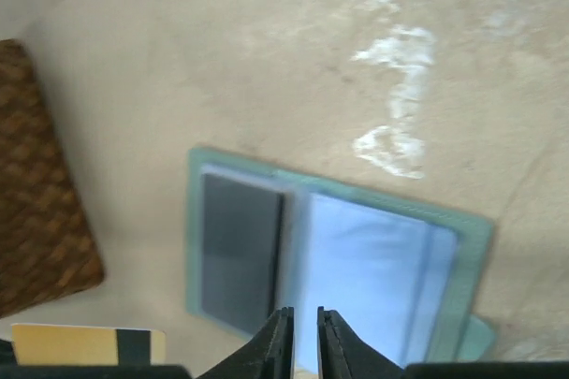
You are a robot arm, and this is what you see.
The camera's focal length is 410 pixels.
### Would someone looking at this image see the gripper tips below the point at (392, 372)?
No.

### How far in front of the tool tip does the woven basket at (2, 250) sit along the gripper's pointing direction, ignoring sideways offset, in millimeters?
To be level with the woven basket at (2, 250), the gripper must still advance 96 millimeters.

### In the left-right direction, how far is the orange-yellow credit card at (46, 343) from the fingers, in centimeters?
The horizontal offset in the image from the tool tip to the orange-yellow credit card at (46, 343) is 9.7 centimeters left.

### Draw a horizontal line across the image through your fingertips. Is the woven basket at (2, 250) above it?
Yes.

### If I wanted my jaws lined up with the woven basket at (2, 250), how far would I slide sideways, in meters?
Measured left/right from the fingertips, the woven basket at (2, 250) sits 0.190 meters left.

